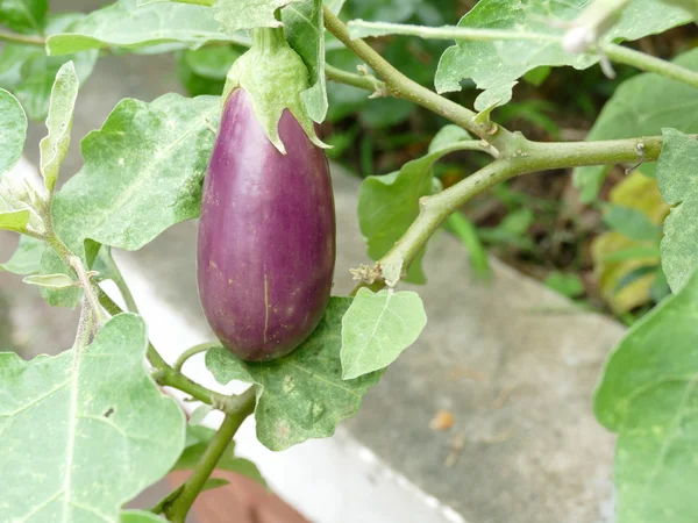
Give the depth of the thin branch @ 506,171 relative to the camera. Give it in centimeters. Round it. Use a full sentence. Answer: The thin branch @ 506,171 lies at roughly 63 centimeters from the camera.
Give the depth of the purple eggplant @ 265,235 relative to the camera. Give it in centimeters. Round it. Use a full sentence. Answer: The purple eggplant @ 265,235 lies at roughly 58 centimeters from the camera.
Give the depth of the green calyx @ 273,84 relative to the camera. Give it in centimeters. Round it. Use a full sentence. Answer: The green calyx @ 273,84 lies at roughly 57 centimeters from the camera.
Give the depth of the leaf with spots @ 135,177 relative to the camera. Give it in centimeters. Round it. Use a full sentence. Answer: The leaf with spots @ 135,177 lies at roughly 62 centimeters from the camera.
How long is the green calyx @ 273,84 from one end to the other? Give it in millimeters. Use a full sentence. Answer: A ruler laid along the green calyx @ 273,84 would read about 59 millimeters.
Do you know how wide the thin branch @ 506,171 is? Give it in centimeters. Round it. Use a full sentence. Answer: The physical width of the thin branch @ 506,171 comes out to 1 centimeter.
